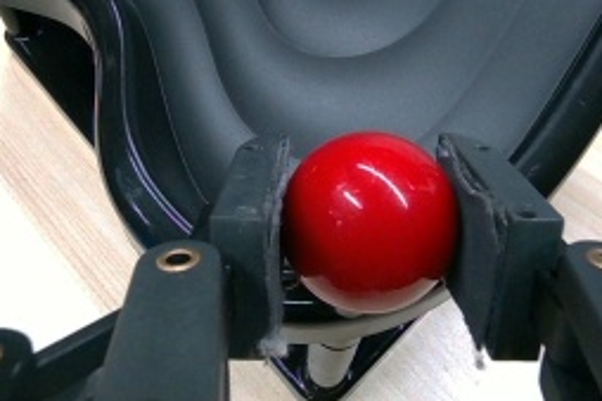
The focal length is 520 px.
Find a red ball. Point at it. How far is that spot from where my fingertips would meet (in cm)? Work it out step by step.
Where the fingertips would meet: pixel (357, 177), depth ≈ 11.2 cm
Red ball: pixel (370, 200), depth ≈ 8.4 cm
Ahead = object depth - fingertip depth = 8.4 - 11.2 = -2.8 cm
Right of the fingertips ≈ 0.0 cm
Down from the fingertips ≈ 0.2 cm
Distance = √(ahead² + right² + down²) = √((-2.8)² + 0.0² + 0.2²) = 2.8 cm
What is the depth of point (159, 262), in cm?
6.8
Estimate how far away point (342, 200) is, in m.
0.08
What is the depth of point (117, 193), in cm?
12.1
